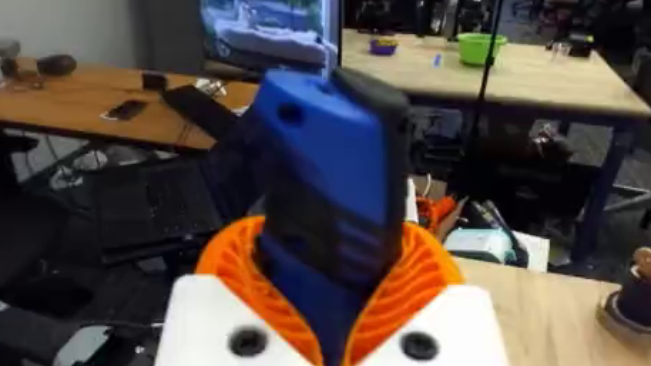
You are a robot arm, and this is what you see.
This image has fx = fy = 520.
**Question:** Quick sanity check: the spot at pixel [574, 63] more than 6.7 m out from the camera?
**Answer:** No

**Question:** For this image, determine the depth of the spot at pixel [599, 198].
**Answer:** 239.7 cm

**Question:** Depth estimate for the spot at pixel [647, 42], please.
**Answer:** 521.9 cm

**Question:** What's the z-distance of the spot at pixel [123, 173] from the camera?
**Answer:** 120.1 cm

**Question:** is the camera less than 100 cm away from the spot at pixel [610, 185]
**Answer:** No

